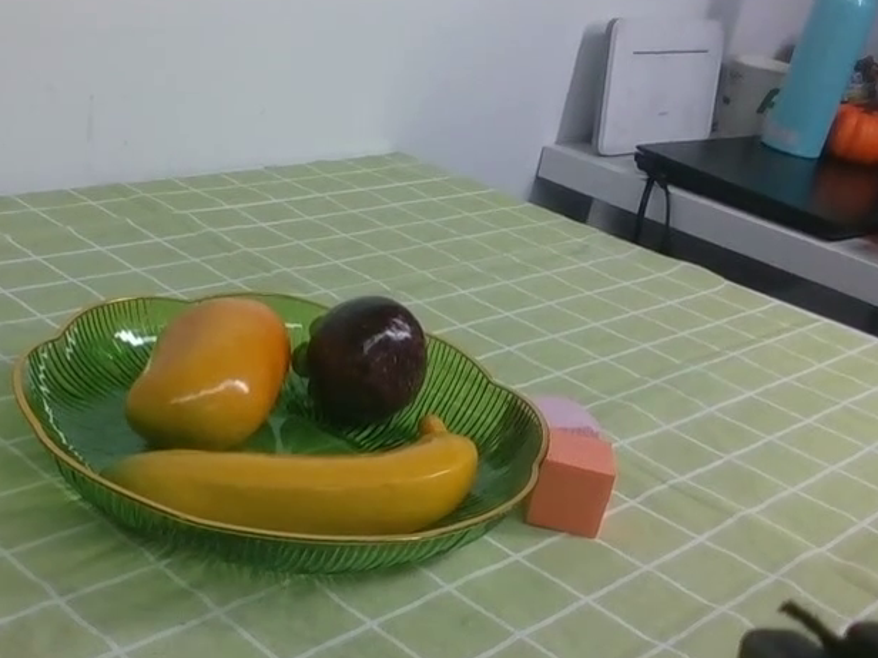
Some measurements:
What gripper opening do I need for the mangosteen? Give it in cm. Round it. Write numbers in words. six centimetres
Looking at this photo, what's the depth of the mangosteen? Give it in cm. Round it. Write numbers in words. sixty-three centimetres
